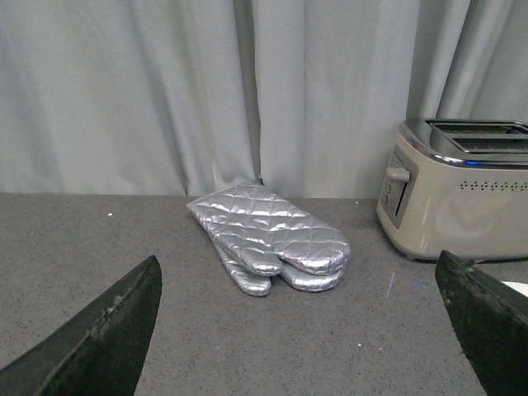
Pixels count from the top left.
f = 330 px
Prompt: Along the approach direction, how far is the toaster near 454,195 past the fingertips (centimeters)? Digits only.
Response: 30.8

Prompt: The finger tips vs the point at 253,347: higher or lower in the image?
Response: higher

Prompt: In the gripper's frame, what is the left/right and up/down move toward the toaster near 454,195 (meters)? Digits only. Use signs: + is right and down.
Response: 0.248, 0.146

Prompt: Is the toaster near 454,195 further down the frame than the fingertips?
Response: no

